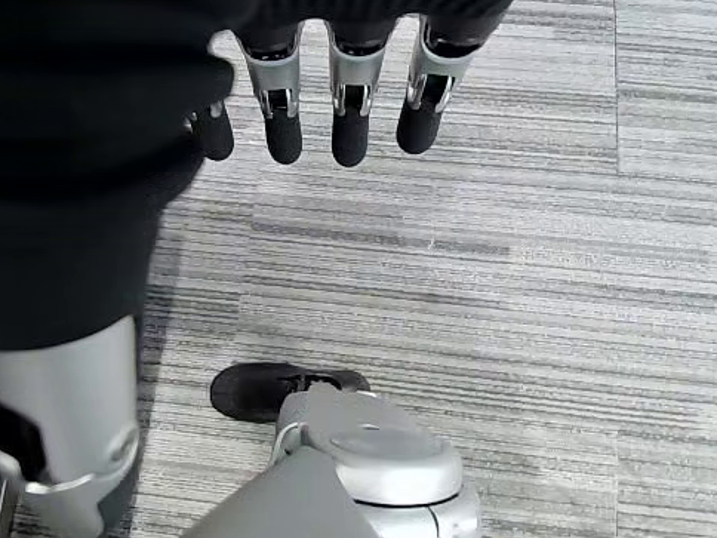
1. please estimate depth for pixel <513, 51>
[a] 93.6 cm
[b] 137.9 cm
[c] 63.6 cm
c
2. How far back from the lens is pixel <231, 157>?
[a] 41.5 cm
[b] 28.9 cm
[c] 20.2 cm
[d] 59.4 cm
d
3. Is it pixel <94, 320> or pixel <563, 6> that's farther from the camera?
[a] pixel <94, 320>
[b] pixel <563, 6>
b
